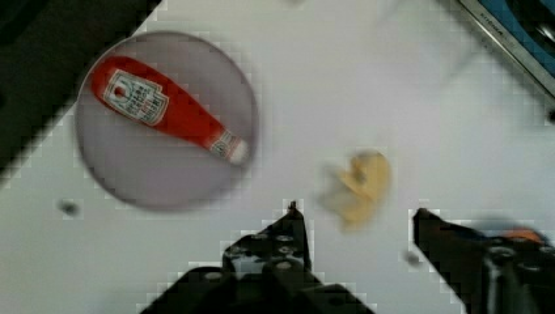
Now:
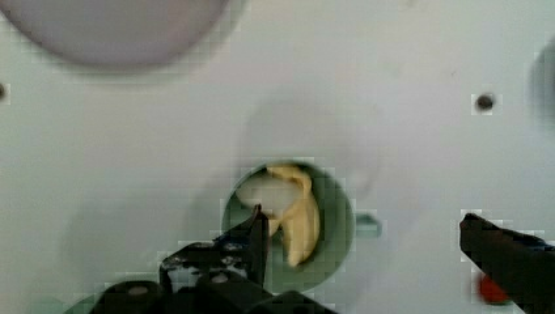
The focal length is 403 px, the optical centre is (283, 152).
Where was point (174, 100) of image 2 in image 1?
out of view
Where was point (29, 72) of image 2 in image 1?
out of view
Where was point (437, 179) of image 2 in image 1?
[388, 27]
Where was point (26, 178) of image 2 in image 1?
out of view
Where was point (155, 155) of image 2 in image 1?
out of view
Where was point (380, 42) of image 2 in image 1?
out of view
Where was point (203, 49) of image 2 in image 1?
out of view
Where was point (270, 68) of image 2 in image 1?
out of view
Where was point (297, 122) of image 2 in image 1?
out of view
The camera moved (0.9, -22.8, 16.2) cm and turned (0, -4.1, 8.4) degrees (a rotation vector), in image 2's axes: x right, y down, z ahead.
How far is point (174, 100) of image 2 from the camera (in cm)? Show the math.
Match in image 1: out of view, so can't triangulate
Depth: about 42.0 cm
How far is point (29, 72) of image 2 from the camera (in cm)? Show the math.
Match in image 1: out of view, so can't triangulate
Depth: about 41.7 cm
